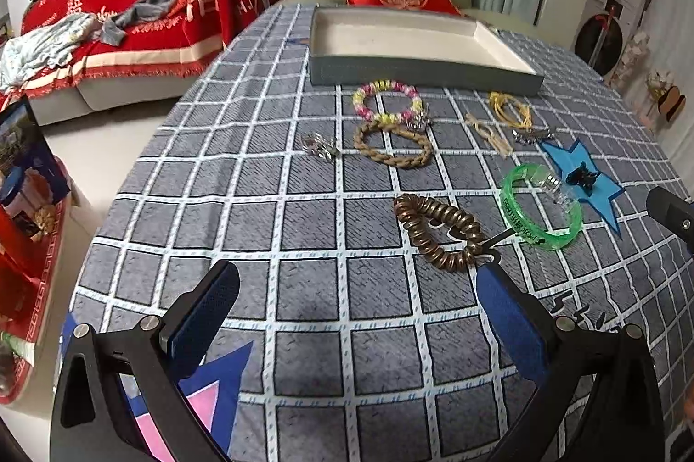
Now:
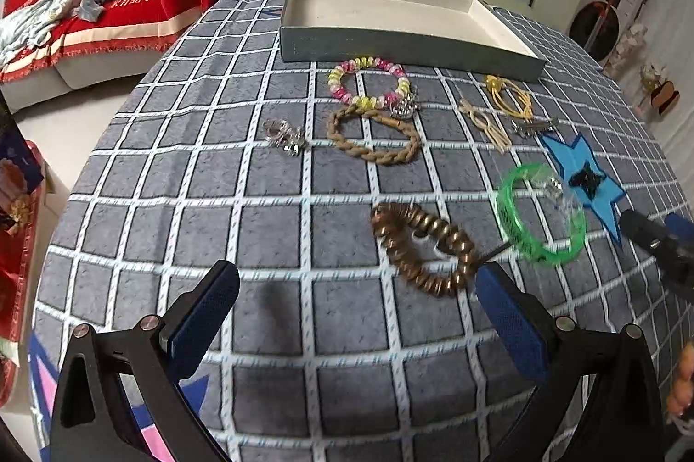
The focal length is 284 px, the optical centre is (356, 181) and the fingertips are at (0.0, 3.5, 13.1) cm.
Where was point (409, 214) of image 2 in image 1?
[425, 205]
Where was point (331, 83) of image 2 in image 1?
[355, 103]
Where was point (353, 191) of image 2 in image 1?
[378, 189]
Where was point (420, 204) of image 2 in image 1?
[435, 198]
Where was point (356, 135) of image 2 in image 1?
[378, 145]
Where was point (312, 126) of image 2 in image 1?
[341, 138]
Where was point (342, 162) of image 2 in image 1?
[368, 166]
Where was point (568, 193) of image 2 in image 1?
[564, 189]
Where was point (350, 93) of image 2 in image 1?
[372, 111]
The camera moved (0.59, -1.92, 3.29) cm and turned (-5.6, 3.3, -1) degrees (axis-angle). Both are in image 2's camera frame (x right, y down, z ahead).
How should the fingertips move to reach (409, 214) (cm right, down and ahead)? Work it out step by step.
Same point in image 1: (425, 205)
Lens distortion: small
Corrected for the turn = (425, 205) rotated by (5.6, -3.3, 1) degrees = (407, 178)
Disparity in y = 178 - 214 = -36 px
Pixels from centre = 178 - 181 = -3 px
Depth = (focal length * move down - pixels from centre * move ahead) / disparity = (284 * (-1.92) - (-3) * 3.29) / (-36) = (-545.28 - (-9.87)) / (-36) = -535.41 / (-36) = 14.9 cm
Right of the camera = (x - centre x) * depth / focal length = (409 - 356) * 14.9 / 284 = 2.8 cm
Down from the camera = (y - centre y) * depth / focal length = (214 - 181) * 14.9 / 284 = 1.7 cm
From the fingertips = (right, down, depth) - fingertips = (2.8, 1.7, 14.9) - (0.0, 3.5, 13.1) = (2.8, -1.8, 1.8) cm
Is that point where the fingertips would close? no
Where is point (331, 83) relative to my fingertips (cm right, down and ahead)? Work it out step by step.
Same point in image 1: (355, 103)
Lens distortion: too large to triangulate
Estimated depth ≈ 21.0 cm
Right of the camera ≈ -1.9 cm
Down from the camera ≈ -7.6 cm
From the fingertips = (right, down, depth) - fingertips = (-1.9, -7.6, 21.0) - (0.0, 3.5, 13.1) = (-1.9, -11.1, 7.9) cm
Is that point where the fingertips would close? no
